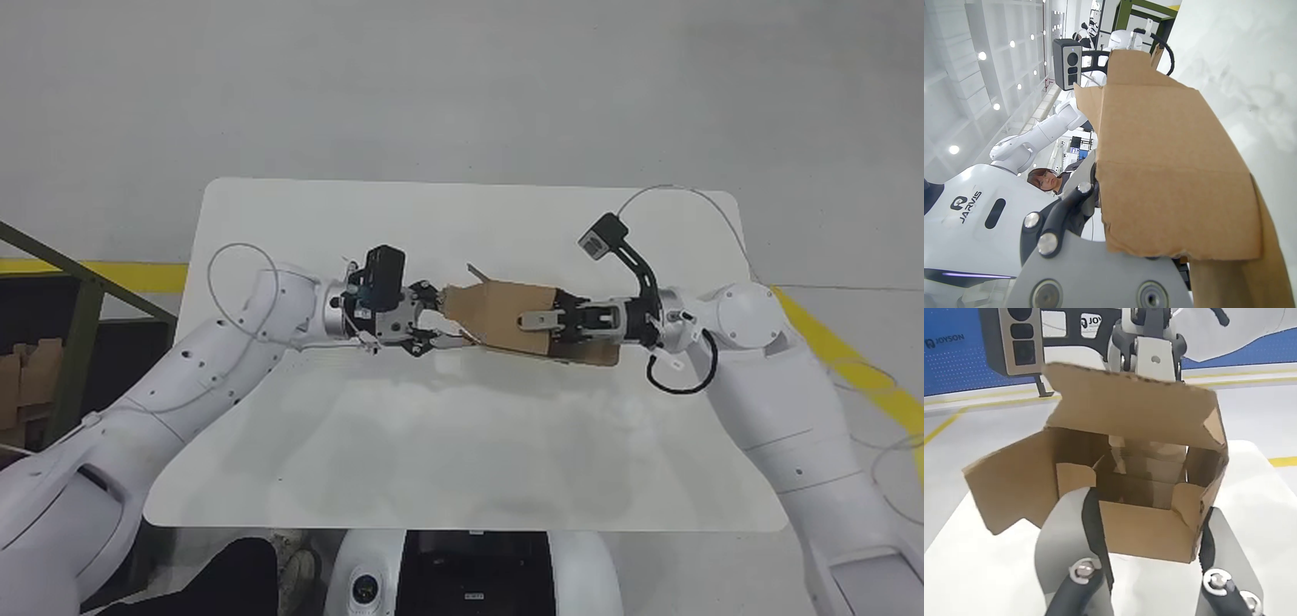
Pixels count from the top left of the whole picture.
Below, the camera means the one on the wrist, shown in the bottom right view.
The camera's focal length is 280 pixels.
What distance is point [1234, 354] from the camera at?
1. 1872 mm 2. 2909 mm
2.

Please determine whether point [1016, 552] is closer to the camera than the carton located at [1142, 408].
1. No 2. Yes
1.

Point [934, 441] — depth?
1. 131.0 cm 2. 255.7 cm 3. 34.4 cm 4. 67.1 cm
2.

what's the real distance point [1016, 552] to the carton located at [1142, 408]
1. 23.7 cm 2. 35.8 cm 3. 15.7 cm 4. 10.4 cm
2.

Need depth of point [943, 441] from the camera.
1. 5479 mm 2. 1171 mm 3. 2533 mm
3.

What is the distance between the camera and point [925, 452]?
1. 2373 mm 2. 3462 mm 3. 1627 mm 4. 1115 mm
1.

